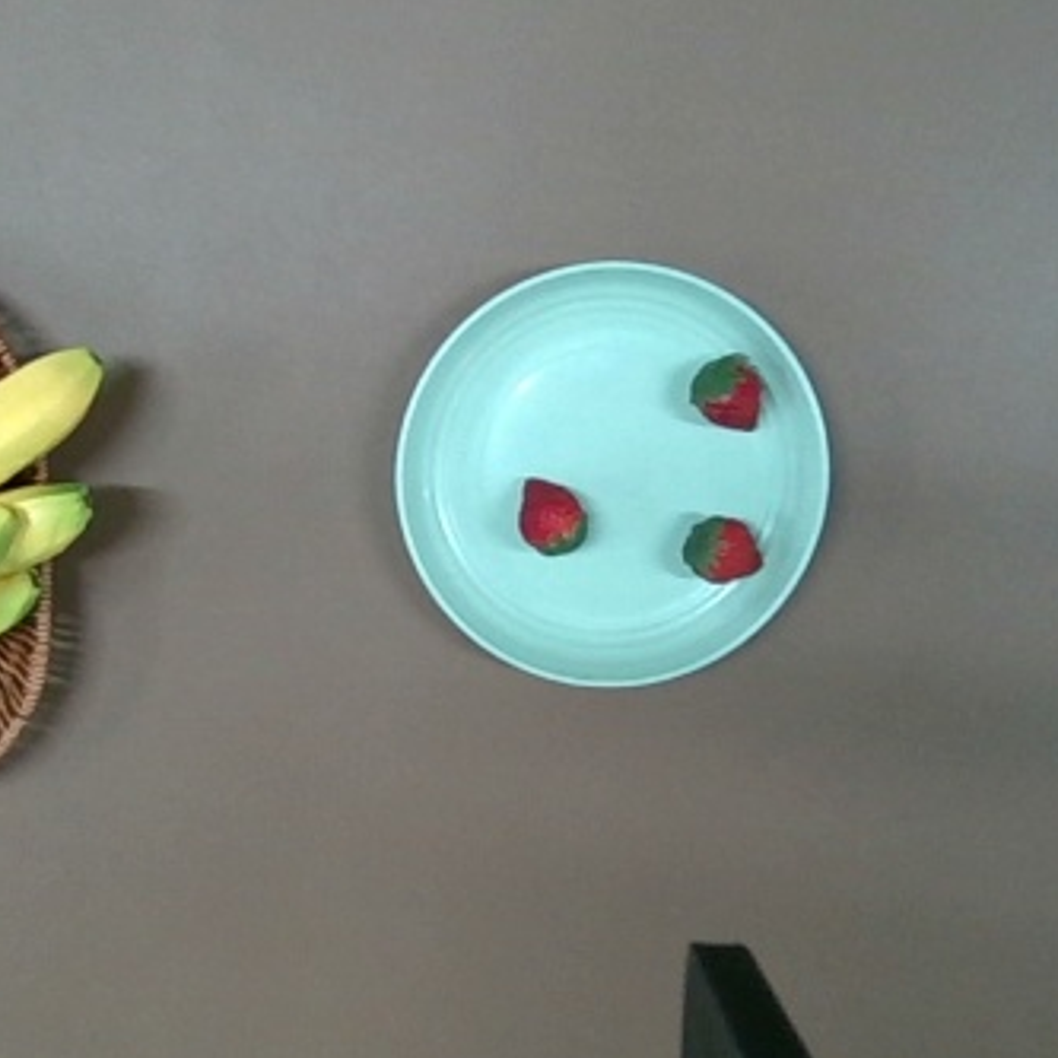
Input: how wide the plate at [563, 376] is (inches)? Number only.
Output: 7.9
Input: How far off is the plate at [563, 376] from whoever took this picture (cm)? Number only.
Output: 58.6
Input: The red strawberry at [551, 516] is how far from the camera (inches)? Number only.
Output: 22.6
